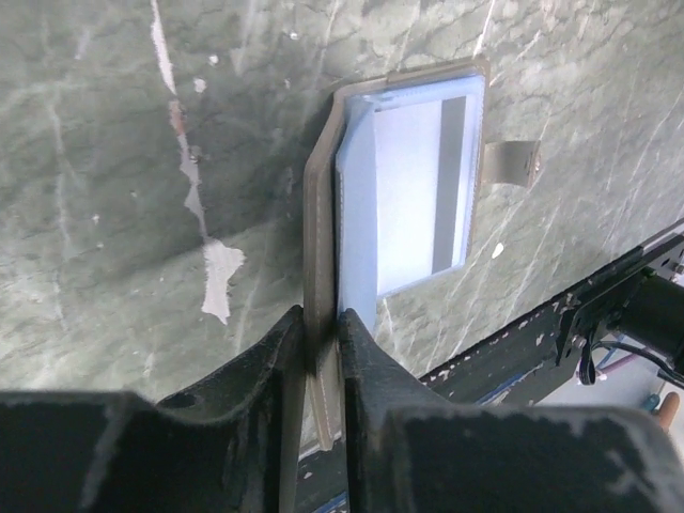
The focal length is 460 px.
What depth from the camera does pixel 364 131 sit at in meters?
0.17

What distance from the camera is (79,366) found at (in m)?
0.16

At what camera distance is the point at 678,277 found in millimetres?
515

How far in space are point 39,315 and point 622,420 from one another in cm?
16.2

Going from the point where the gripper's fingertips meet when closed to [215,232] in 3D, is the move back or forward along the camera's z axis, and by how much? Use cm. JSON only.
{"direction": "forward", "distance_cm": 1.9}

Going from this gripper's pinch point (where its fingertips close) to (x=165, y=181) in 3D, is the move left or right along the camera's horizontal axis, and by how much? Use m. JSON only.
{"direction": "left", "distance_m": 0.051}

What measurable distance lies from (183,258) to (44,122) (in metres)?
0.06

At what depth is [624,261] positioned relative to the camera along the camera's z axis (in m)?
0.41

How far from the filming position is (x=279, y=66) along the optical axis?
155 mm

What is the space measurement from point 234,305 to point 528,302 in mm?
237

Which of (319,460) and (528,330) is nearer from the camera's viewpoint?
(319,460)

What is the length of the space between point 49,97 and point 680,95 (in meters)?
0.40

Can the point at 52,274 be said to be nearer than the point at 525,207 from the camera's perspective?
Yes

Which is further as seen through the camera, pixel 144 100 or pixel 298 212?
pixel 298 212

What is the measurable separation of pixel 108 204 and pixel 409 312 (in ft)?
0.55

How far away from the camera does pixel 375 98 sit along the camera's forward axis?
175 millimetres

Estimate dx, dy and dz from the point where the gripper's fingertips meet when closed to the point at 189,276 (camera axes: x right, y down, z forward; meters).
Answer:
(-0.050, -0.011, 0.021)

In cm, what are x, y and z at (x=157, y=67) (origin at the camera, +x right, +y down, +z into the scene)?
(-5.4, -5.5, 13.4)

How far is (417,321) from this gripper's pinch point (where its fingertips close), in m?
0.13

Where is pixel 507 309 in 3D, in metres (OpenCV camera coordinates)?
(0.116, 0.037, 0.323)

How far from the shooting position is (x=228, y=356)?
197 mm

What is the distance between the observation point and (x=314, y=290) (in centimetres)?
13.4

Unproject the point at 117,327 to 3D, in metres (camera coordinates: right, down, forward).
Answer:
(-0.080, 0.025, 0.162)

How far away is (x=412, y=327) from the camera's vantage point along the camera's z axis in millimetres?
266

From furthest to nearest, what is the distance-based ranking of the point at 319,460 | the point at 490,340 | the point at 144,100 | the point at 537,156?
the point at 490,340 → the point at 319,460 → the point at 537,156 → the point at 144,100

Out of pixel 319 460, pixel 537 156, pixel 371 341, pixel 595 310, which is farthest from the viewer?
pixel 595 310

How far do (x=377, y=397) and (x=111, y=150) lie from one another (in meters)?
0.11
